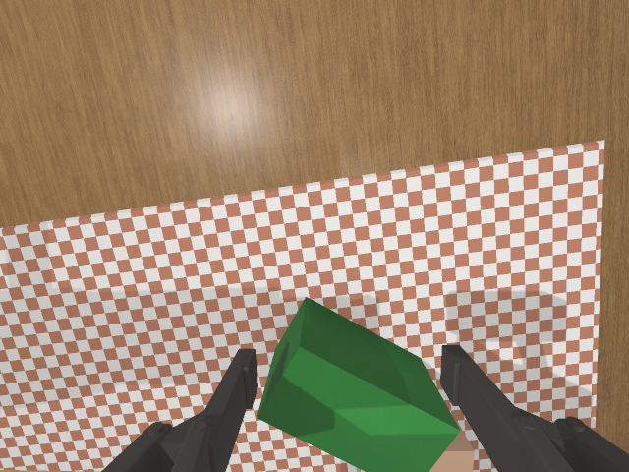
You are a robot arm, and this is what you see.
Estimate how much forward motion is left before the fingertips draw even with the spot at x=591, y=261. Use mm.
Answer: Roughly 66 mm ahead of the tips.
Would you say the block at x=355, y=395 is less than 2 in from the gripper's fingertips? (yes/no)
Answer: yes
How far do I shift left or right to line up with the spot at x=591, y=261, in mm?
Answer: Best guess: 171 mm to the right.
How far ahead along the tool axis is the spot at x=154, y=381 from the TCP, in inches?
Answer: About 2.5 in.
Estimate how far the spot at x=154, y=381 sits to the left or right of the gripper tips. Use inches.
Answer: From here, 5.6 in to the left.
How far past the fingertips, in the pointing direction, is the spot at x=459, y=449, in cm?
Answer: The spot at x=459, y=449 is 3.8 cm ahead.
